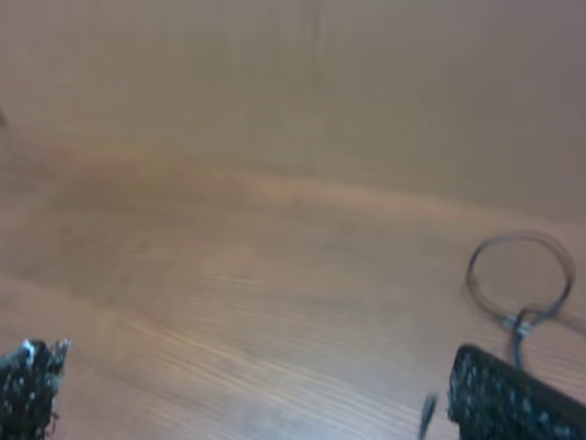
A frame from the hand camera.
[request] Could you estimate how far the spot at x=193, y=303 is from the camera? I need it in mm.
[reply] ~566 mm
[request] Camera distance of the spot at x=61, y=210? I need it in mm.
[reply] ~716 mm
[request] The spot at x=293, y=289 — depth? I need it in mm.
[reply] ~580 mm
